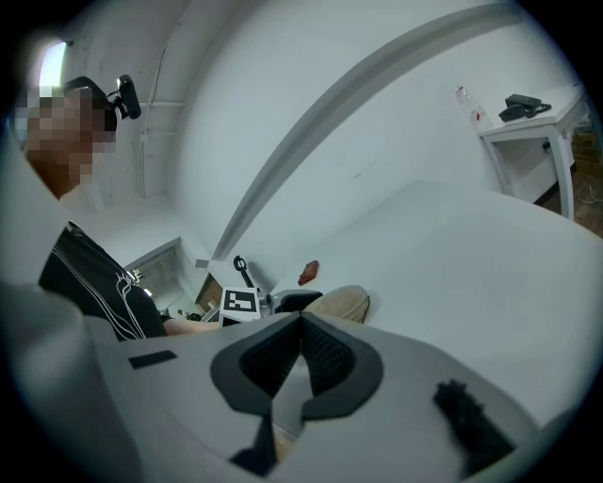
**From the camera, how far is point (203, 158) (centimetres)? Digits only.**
113.0

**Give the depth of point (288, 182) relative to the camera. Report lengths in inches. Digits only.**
41.4

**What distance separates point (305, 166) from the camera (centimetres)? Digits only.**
94.5

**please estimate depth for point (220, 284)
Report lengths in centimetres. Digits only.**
208.9

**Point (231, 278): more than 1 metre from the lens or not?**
Yes

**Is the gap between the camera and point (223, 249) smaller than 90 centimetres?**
No

